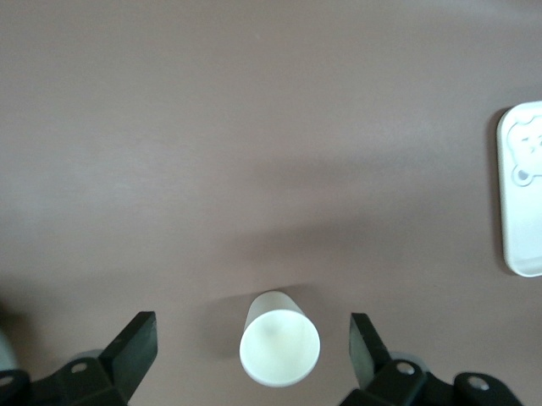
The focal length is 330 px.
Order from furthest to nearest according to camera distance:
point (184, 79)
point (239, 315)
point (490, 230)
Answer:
point (490, 230)
point (239, 315)
point (184, 79)

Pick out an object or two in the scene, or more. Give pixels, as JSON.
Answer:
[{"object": "cup", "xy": [279, 349]}]

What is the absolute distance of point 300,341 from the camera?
333 millimetres

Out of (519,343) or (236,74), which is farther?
(519,343)

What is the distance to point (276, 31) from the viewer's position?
36.9 cm

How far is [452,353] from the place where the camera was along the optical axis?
432 millimetres

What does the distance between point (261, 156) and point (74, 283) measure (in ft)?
0.838

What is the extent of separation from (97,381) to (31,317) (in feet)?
1.153

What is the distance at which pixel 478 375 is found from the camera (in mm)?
100

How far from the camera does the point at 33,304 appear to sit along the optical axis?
0.363 m

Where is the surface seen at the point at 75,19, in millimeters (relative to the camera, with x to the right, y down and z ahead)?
(-208, -197, 343)

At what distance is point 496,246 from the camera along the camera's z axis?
0.427 metres

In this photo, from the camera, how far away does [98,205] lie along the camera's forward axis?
36.2 centimetres

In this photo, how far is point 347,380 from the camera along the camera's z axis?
0.418m

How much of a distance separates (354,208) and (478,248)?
0.179 m

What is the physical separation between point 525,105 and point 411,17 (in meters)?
0.182

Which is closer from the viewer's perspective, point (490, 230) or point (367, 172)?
point (367, 172)

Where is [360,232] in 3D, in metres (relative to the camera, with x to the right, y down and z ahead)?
(0.106, 0.031, 0.402)
